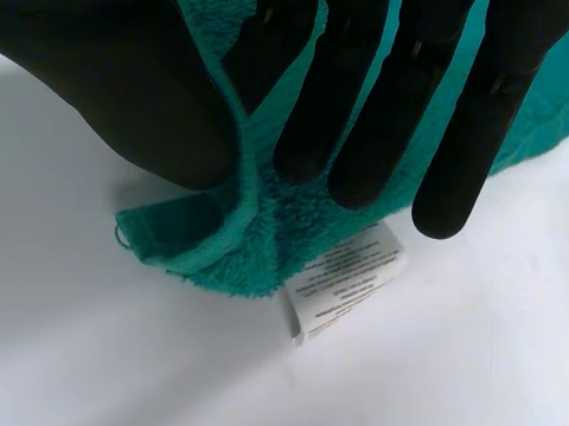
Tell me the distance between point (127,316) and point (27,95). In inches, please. 2.9
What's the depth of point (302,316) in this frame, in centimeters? 17.0
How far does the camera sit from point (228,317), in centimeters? 15.9
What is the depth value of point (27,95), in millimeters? 144
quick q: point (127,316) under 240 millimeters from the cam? yep
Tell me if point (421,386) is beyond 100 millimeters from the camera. yep
